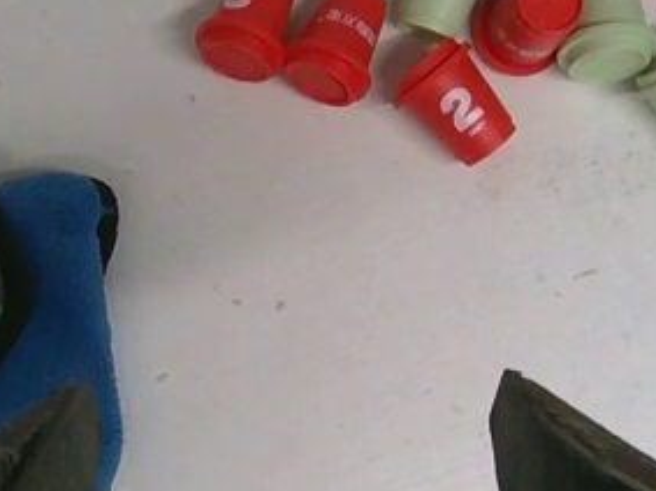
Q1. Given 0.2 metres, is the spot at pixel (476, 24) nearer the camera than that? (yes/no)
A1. No.

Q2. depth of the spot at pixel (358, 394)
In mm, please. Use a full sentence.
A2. From where the picture was taken, the spot at pixel (358, 394) is about 360 millimetres away.

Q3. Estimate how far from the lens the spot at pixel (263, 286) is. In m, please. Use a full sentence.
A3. Relative to the camera, the spot at pixel (263, 286) sits at a depth of 0.363 metres.

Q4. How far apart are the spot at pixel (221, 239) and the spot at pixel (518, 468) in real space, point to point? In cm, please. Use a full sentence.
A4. Going straight from the spot at pixel (221, 239) to the spot at pixel (518, 468) covers 24.5 centimetres.

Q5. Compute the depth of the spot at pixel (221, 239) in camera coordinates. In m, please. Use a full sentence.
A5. The estimated depth of the spot at pixel (221, 239) from the camera is 0.364 metres.

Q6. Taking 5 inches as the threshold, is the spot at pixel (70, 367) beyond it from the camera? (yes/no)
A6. Yes.

